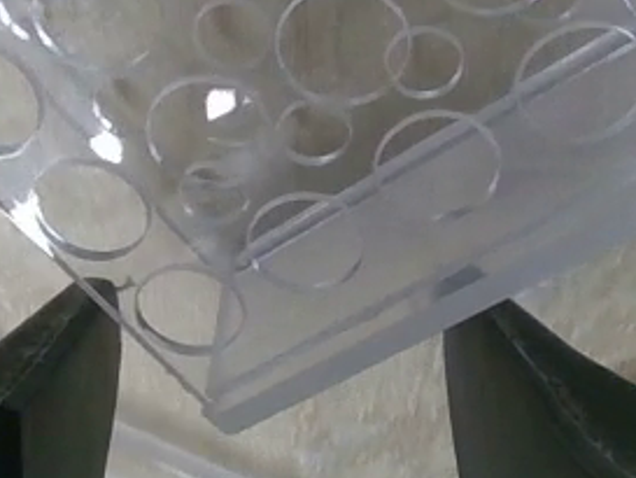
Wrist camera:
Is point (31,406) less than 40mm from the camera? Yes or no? No
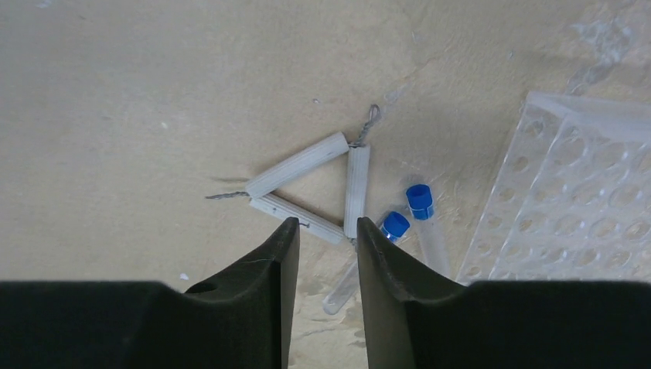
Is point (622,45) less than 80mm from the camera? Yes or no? No
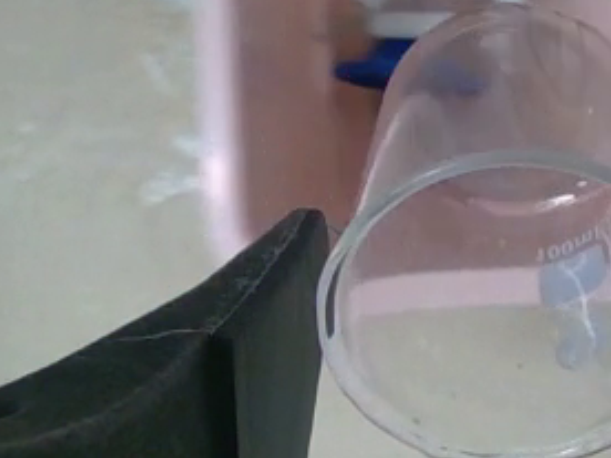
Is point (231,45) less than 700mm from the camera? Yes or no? Yes
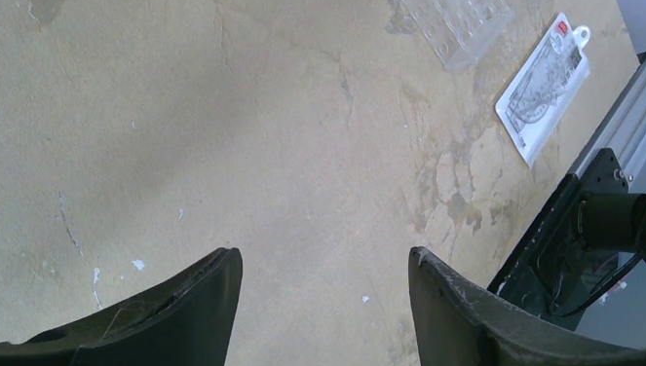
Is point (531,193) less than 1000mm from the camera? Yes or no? Yes
